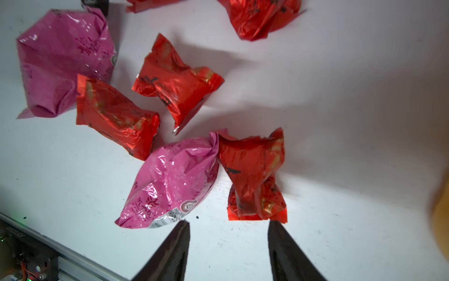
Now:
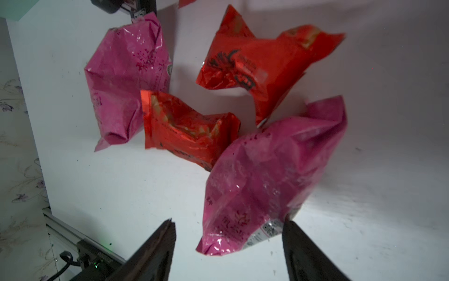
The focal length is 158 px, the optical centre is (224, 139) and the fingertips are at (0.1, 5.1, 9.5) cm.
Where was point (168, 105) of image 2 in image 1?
[103, 93]
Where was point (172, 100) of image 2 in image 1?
[108, 90]
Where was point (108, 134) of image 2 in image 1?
[35, 106]
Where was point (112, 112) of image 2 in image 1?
[42, 87]
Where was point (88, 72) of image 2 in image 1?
[20, 43]
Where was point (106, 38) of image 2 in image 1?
[46, 18]
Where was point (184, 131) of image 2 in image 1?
[111, 119]
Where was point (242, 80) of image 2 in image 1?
[162, 98]
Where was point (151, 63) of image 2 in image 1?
[95, 50]
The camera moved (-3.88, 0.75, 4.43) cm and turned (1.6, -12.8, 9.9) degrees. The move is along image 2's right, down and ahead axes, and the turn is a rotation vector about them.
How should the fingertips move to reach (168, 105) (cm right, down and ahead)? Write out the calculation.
Match in image 1: (103, 93)
Lens distortion: small
With the camera's turn undone = (103, 93) rotated by (-1.6, 12.8, -9.9) degrees = (147, 119)
Shift in x = 147 − 168 = -21 px
Pixels from centre = 147 − 224 = -77 px
Depth = (focal length × move right − pixels from centre × move ahead) / shift = (158 × (-3.88) − (-77) × 4.43) / (-21) = (-613.04 − (-341.11)) / (-21) = -271.93 / (-21) = 12.9 cm
Right of the camera ≈ -4.6 cm
Down from the camera ≈ -2.6 cm
Offset = (right, down, depth) − fingertips = (-4.6, -2.6, 12.9) − (0.1, 5.1, 9.5) = (-4.7, -7.7, 3.4) cm
Would the fingertips close on that exact spot? no
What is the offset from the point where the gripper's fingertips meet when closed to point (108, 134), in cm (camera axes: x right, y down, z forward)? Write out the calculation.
Match in image 1: (35, 106)
Lens distortion: small
With the camera's turn undone = (35, 106) rotated by (-1.6, 12.8, -9.9) degrees = (102, 140)
Shift in x = 102 − 108 = -6 px, too small to triangulate
Depth ≈ 13.9 cm
Right of the camera = (x − centre x) × depth / focal length = (108 − 224) × 13.9 / 158 = -10.2 cm
Down from the camera = (y − centre y) × depth / focal length = (134 − 139) × 13.9 / 158 = -0.4 cm
Offset = (right, down, depth) − fingertips = (-10.2, -0.4, 13.9) − (0.1, 5.1, 9.5) = (-10.3, -5.5, 4.4) cm
Would the fingertips close on that exact spot? no
